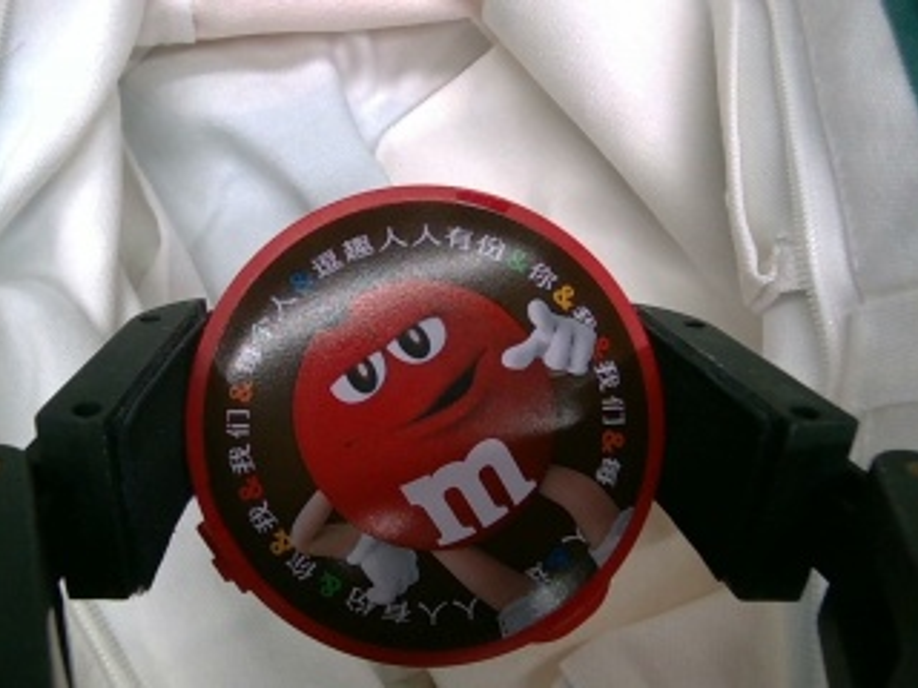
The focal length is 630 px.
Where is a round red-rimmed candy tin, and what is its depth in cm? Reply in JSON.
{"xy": [426, 417], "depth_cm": 8.0}
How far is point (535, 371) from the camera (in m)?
0.081
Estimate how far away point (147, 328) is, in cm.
9.0
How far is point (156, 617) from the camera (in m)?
0.141
